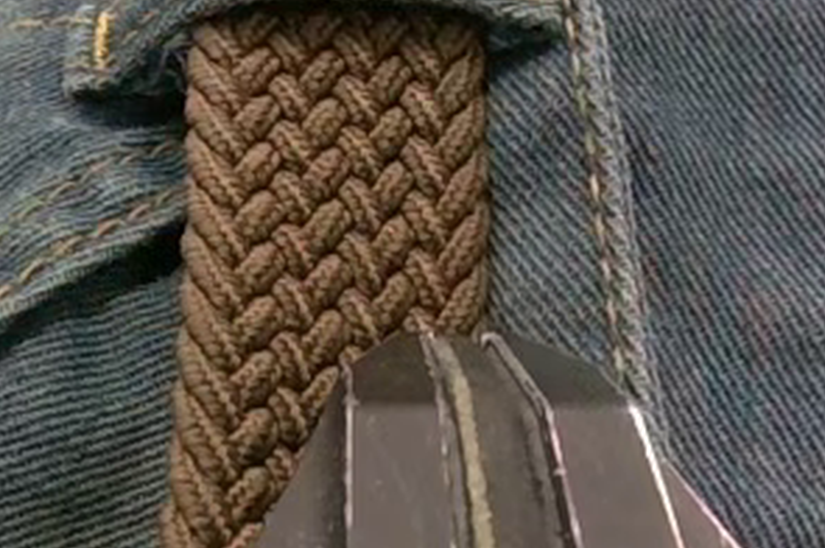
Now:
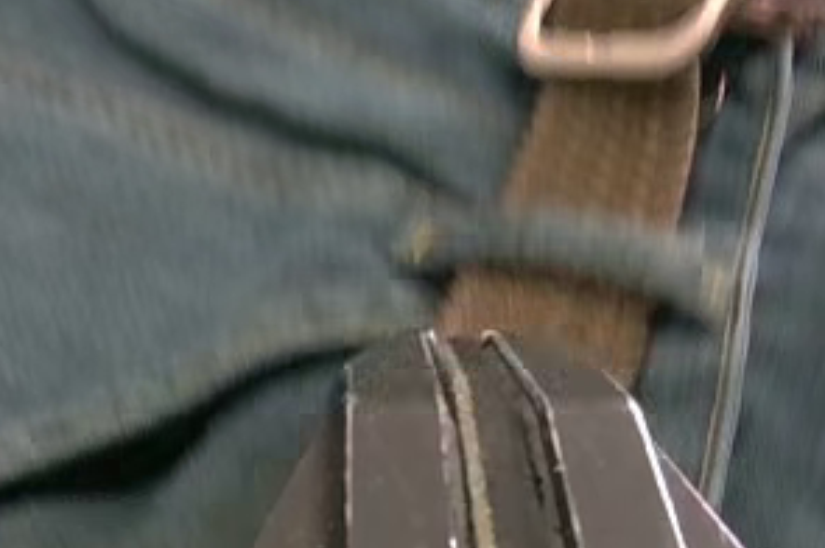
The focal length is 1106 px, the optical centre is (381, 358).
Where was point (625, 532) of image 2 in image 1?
on the gripper
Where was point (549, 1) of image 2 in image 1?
out of view
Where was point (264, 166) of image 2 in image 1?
out of view
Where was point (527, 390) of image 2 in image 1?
on the gripper
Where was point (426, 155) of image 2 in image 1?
out of view
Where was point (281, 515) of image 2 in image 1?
on the gripper
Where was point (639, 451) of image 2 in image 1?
on the gripper
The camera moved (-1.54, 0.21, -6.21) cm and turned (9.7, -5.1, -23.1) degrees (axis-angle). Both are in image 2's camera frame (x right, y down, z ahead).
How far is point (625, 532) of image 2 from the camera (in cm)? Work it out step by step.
Match in image 1: it moves with the camera, so can't triangulate
Depth by eye ~ 6.4 cm
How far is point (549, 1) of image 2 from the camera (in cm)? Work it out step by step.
Match in image 1: out of view, so can't triangulate
Depth by eye ~ 22.1 cm
